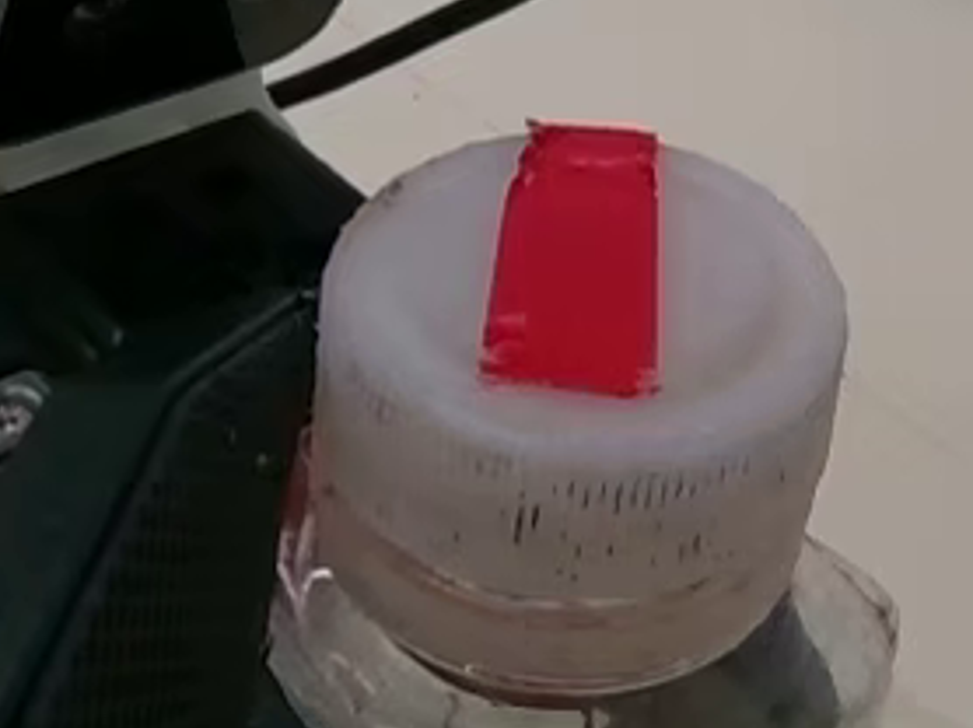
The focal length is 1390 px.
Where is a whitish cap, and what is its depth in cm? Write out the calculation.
Location: (575, 502)
Opposite edges: (320, 401), (826, 438)
Span in pixels = √((826 - 320)² + (438 - 401)²) = 507 px
Actual span ≈ 3.8 cm
Depth = focal length × actual span / span in pixels = 1390 × 3.8 / 507 = 10.4 cm
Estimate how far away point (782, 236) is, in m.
0.115
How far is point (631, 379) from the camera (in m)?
0.099
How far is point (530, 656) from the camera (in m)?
0.105
